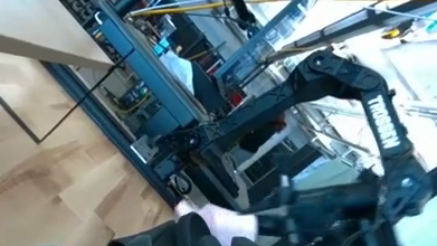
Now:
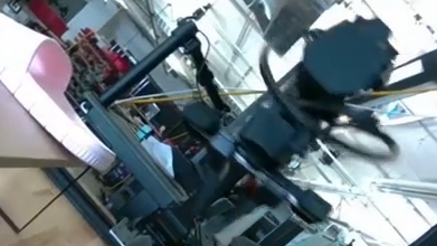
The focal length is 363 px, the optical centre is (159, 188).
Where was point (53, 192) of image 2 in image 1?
[70, 105]
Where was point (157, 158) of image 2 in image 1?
[176, 74]
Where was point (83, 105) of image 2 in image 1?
[97, 15]
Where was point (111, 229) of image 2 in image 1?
[131, 145]
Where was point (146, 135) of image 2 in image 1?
[165, 50]
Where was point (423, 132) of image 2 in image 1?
out of view
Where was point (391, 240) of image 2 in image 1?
hidden
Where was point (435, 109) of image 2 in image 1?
out of view
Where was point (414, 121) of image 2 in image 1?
out of view
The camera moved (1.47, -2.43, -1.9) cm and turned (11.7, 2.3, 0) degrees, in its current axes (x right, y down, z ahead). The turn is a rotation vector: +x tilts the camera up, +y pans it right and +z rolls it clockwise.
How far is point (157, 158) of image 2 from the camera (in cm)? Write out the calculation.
In image 1: (176, 74)
Lens distortion: small
Without the rotation = (176, 74) rotated by (-11.7, -2.3, 0) degrees = (161, 152)
Shift in y = 152 - 158 = -6 px, too small to triangulate
Estimated depth: about 144.7 cm
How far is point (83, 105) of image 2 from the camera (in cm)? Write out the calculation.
In image 1: (97, 15)
Lens distortion: small
Without the rotation = (97, 15) rotated by (-11.7, -2.3, 0) degrees = (87, 98)
Shift in y = 98 - 105 = -7 px, too small to triangulate
Estimated depth: about 129.4 cm
